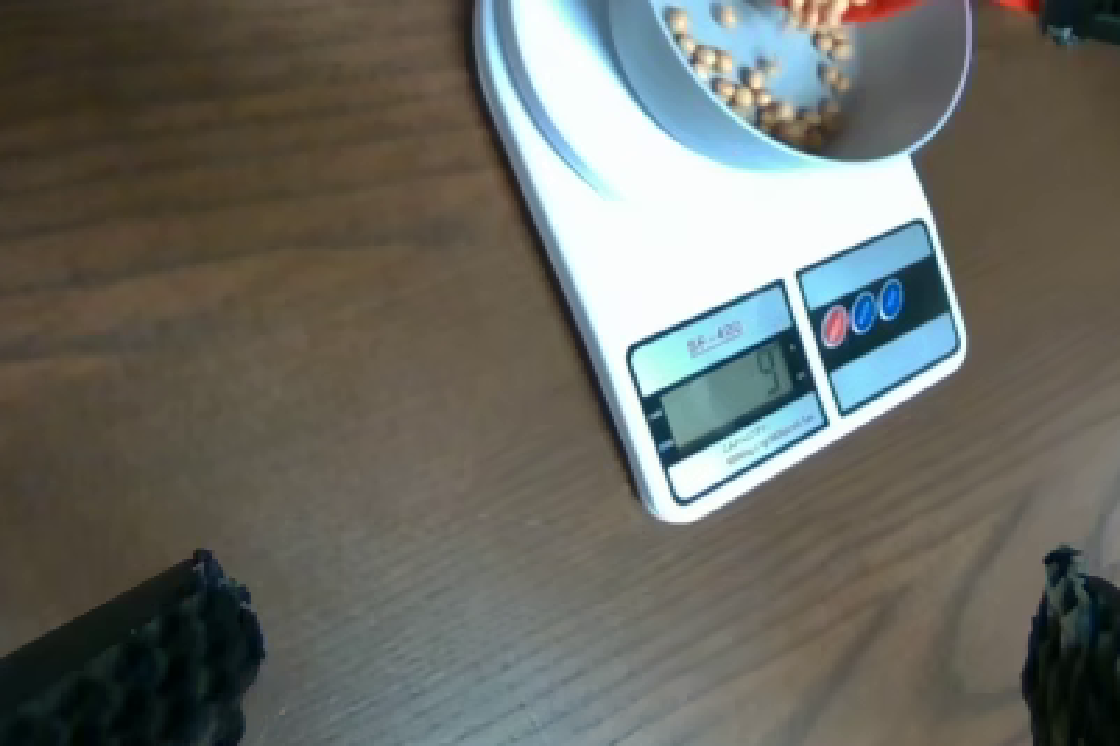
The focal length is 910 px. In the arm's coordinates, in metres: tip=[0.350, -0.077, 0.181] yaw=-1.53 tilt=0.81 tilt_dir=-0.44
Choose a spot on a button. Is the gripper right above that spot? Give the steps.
Button: at (895, 286)
Where the gripper would land: (356, 560)
Error right in the image: about 0.186 m
Error up in the image: about 0.099 m
Image right, in the arm's axes = (cos(yaw), sin(yaw)) = (cos(-1.53), sin(-1.53)) = (0.041, -0.999)
Image up, in the arm's axes = (-sin(yaw), cos(yaw)) = (0.999, 0.041)
Move = error right * image right + error up * image up = 0.186 * (0.041, -0.999) + 0.099 * (0.999, 0.041) = (0.107, -0.182) m
New position = tip + move = (0.350, -0.077) + (0.107, -0.182) = (0.457, -0.259) m
Distance to move = sqrt(0.107^2 + (-0.182)^2) = 0.211 m
Lined up (within 0.02 m)? 0.211 >= 0.02, so no
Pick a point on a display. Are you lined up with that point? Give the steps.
Display: at (744, 384)
Where the gripper would land: (356, 560)
Error right in the image: about 0.120 m
Error up in the image: about 0.057 m
Image right, in the arm's axes = (cos(yaw), sin(yaw)) = (cos(-1.53), sin(-1.53)) = (0.041, -0.999)
Image up, in the arm's axes = (-sin(yaw), cos(yaw)) = (0.999, 0.041)
Move = error right * image right + error up * image up = 0.120 * (0.041, -0.999) + 0.057 * (0.999, 0.041) = (0.062, -0.118) m
New position = tip + move = (0.350, -0.077) + (0.062, -0.118) = (0.412, -0.195) m
Distance to move = sqrt(0.062^2 + (-0.118)^2) = 0.133 m
Lined up (within 0.02 m)? 0.133 >= 0.02, so no
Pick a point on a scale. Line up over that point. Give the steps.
Scale: at (758, 283)
Where the gripper would land: (356, 560)
Error right in the image: about 0.123 m
Error up in the image: about 0.092 m
Image right, in the arm's axes = (cos(yaw), sin(yaw)) = (cos(-1.53), sin(-1.53)) = (0.041, -0.999)
Image up, in the arm's axes = (-sin(yaw), cos(yaw)) = (0.999, 0.041)
Move = error right * image right + error up * image up = 0.123 * (0.041, -0.999) + 0.092 * (0.999, 0.041) = (0.097, -0.119) m
New position = tip + move = (0.350, -0.077) + (0.097, -0.119) = (0.447, -0.196) m
Distance to move = sqrt(0.097^2 + (-0.119)^2) = 0.154 m
Lined up to begin with (within 0.02 m)? 0.154 >= 0.02, so no
